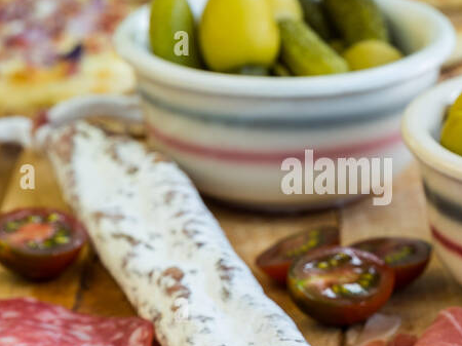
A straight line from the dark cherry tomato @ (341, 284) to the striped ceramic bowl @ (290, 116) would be 94 mm long.
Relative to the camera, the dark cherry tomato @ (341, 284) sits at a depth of 830 mm.
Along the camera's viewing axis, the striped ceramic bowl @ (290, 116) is 898 mm out.
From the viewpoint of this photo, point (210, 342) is 781 mm away.
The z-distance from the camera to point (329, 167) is 916 mm.
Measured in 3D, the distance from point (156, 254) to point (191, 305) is 47 mm.
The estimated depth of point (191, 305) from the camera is 801 mm.
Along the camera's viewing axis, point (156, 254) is 843 mm out.
